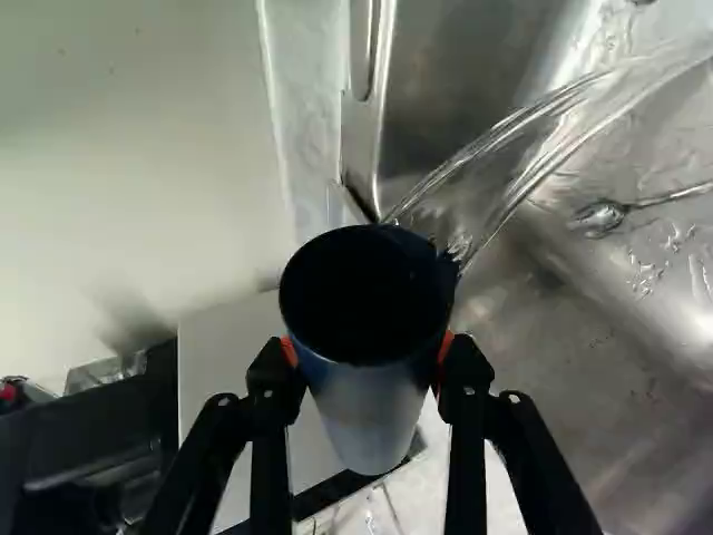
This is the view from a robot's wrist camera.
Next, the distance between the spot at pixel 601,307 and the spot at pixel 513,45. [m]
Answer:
Approximately 0.302 m.
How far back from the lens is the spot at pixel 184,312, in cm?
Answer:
Approximately 58.3 cm.
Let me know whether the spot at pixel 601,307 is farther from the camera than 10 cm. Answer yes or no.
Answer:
Yes.
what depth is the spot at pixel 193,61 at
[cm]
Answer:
Approximately 31.2 cm.
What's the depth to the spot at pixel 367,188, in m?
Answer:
Approximately 0.372 m.
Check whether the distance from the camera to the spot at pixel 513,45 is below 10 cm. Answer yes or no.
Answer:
No.
